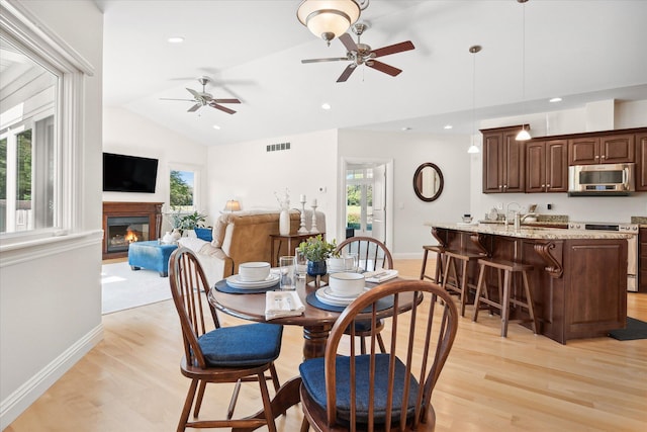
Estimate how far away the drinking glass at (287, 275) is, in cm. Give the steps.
Opposite edges: (287, 255), (288, 290)
Actual size ≈ 16.7 cm
Apparent size = √((288 − 287)² + (290 − 255)²) = 35 px
Focal length ≈ 340 px
Distance from the camera = focal length × actual size / apparent size = 340 × 16.7 / 35 = 162.2 cm
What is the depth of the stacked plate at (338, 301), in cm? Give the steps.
Opposite edges: (316, 290), (365, 291)
Actual size ≈ 20.3 cm
Apparent size = √((365 − 316)² + (291 − 290)²) = 49 px
Distance from the camera = focal length × actual size / apparent size = 340 × 20.3 / 49 = 140.9 cm
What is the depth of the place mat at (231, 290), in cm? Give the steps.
Opposite edges: (215, 284), (278, 287)
Actual size ≈ 30.8 cm
Apparent size = √((278 − 215)² + (287 − 284)²) = 63 px
Distance from the camera = focal length × actual size / apparent size = 340 × 30.8 / 63 = 166.2 cm
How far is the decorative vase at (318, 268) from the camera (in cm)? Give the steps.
Opposite edges: (307, 268), (326, 268)
Actual size ≈ 10.4 cm
Apparent size = 326 − 307 = 19 px
Distance from the camera = focal length × actual size / apparent size = 340 × 10.4 / 19 = 186.1 cm
